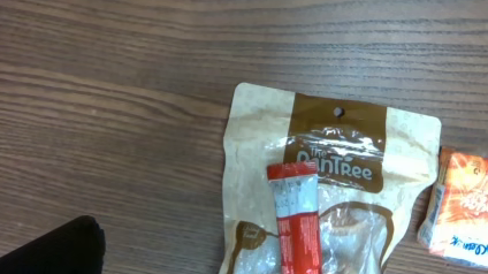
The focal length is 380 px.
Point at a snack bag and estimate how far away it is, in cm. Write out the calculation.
Position in the image: (477, 185)
Edge pixels: (455, 260), (483, 158)
Size in pixels = sqrt((483 - 455)^2 + (260 - 158)^2) = 106 px
True size ≈ 7.4 cm
Distance = focal length * true size / size in pixels = 380 * 7.4 / 106 = 26.5 cm
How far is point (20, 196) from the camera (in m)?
0.277
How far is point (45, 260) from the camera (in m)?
0.074
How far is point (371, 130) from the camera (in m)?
0.266
